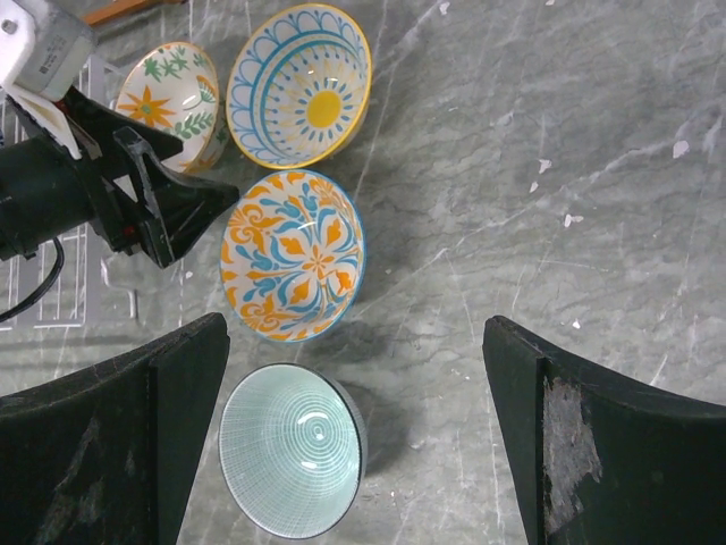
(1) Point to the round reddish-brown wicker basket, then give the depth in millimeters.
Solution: No round reddish-brown wicker basket visible.
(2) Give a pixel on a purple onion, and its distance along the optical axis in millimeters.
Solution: No purple onion visible.
(3) Can the camera see the pale teal bowl right now? Write 1 for yes and 0 for no.
Solution: 1
